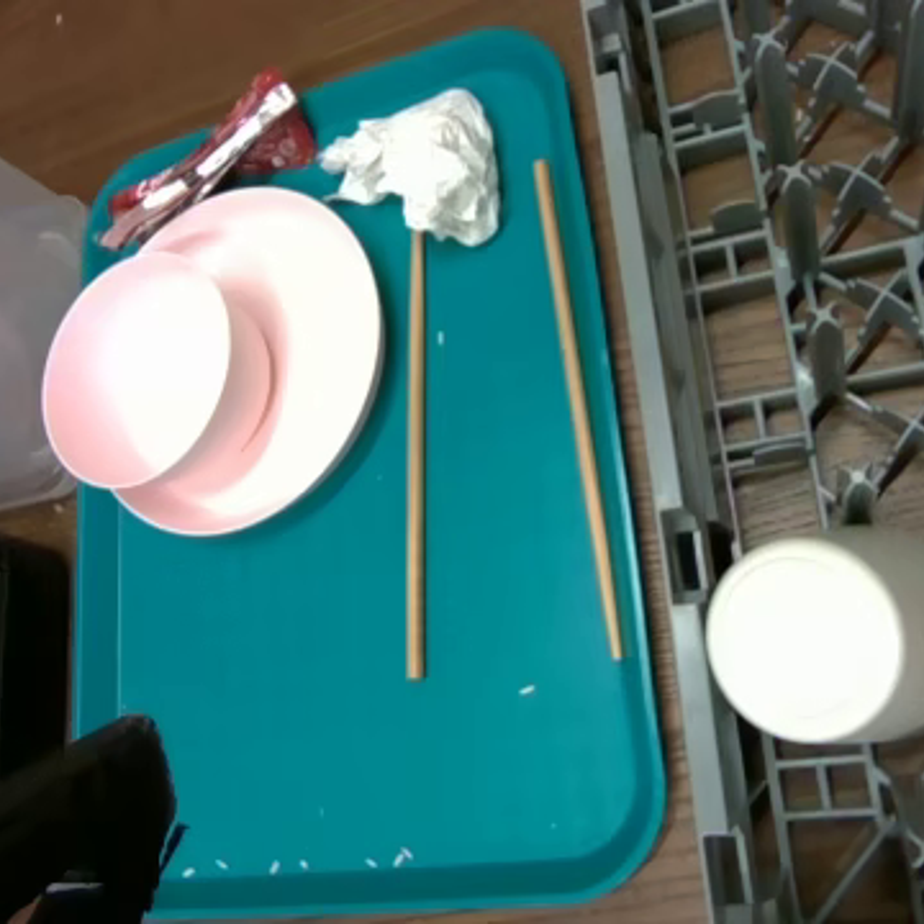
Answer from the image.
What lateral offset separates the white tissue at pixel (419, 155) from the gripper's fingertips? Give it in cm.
7.0 to the left
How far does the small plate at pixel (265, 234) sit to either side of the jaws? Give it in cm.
15.9 to the left
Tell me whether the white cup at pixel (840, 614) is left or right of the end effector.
right
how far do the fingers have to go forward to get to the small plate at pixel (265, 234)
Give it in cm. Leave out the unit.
37.4
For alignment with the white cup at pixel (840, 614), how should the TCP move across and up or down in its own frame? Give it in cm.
7.6 to the right and 6.3 down
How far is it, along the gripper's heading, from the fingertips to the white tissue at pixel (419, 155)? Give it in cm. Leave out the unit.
34.4
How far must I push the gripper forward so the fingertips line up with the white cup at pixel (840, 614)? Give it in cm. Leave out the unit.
11.9
